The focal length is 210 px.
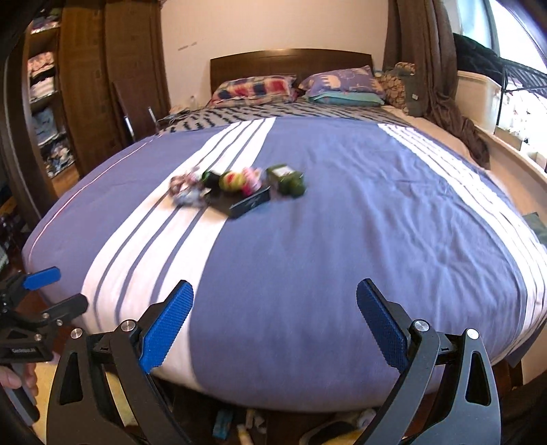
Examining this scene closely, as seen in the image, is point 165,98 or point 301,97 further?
point 165,98

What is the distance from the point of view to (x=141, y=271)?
21.2 centimetres

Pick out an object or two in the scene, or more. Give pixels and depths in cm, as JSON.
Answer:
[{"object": "black box", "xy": [249, 203], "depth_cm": 28.1}, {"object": "dark green packet", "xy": [287, 179], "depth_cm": 30.4}, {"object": "wooden headboard", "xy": [290, 63], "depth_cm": 141.5}]

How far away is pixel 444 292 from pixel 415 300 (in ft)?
0.143

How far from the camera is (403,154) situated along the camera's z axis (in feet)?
1.538

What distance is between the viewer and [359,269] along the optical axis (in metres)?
0.192

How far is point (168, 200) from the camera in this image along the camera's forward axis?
342 millimetres

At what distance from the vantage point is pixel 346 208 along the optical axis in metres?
0.270

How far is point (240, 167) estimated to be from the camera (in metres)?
0.414

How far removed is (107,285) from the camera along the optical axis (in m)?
0.199

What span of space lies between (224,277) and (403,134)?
0.831 meters

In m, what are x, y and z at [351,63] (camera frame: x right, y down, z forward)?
(0.675, -1.384, 1.320)

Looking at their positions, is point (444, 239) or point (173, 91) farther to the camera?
point (173, 91)

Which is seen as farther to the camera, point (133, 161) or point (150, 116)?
point (150, 116)

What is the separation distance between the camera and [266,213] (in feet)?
0.907

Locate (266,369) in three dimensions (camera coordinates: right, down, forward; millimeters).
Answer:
(-5, 122, 149)

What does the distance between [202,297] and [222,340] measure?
4.6 centimetres

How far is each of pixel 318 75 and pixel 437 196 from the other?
142.8 centimetres
